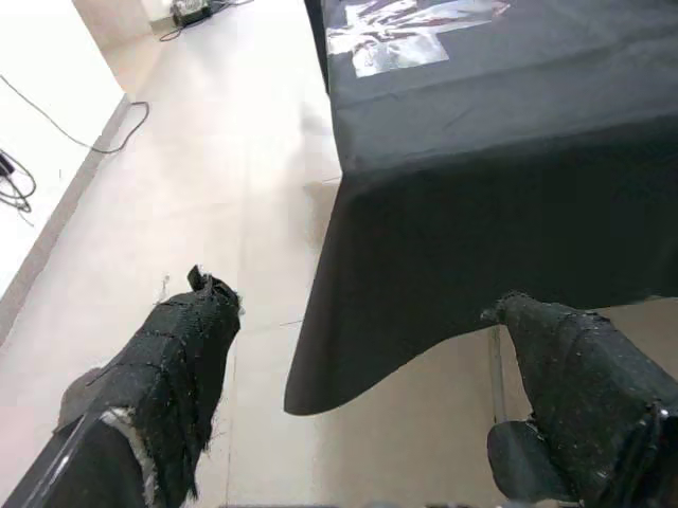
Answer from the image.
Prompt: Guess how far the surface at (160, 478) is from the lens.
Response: It's about 7.1 cm away.

